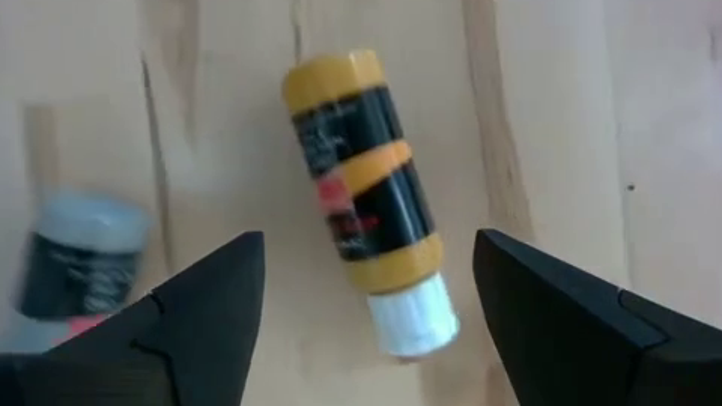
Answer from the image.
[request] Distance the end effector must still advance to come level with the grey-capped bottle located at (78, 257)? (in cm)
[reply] about 3 cm
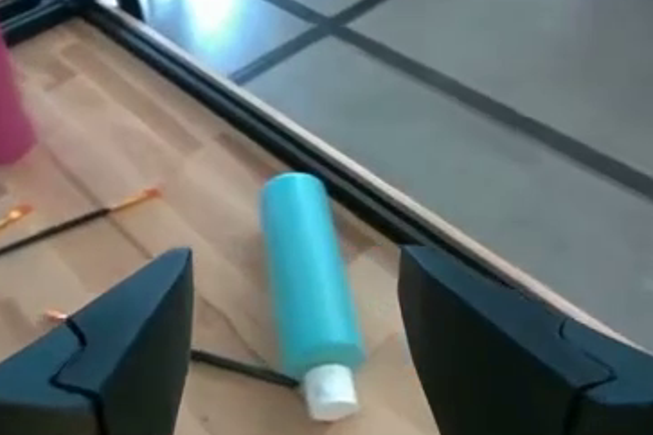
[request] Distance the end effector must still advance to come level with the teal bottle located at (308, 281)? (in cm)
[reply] about 21 cm
